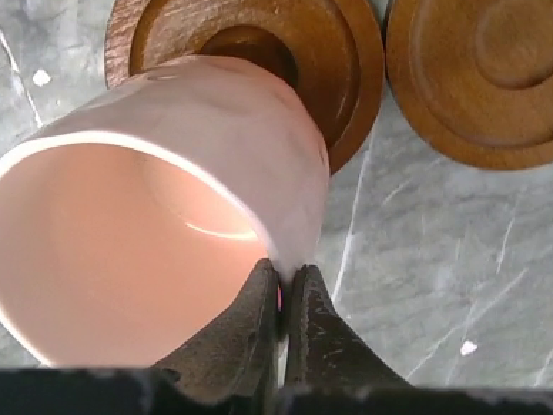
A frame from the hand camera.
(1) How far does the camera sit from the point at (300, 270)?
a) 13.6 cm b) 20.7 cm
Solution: a
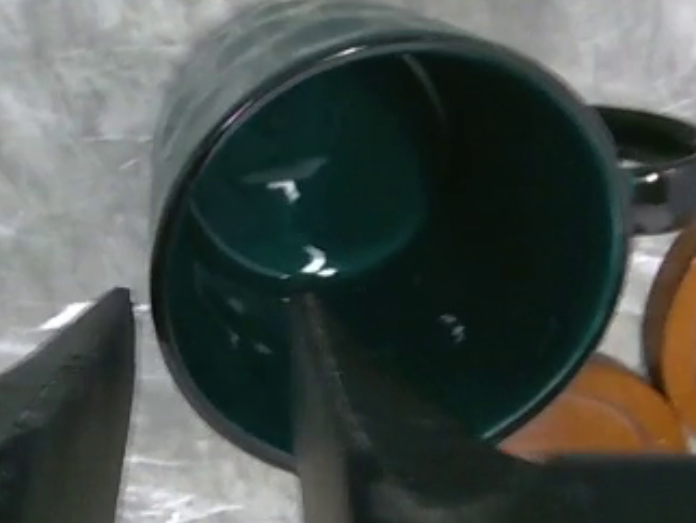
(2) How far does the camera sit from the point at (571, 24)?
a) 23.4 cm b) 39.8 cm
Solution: a
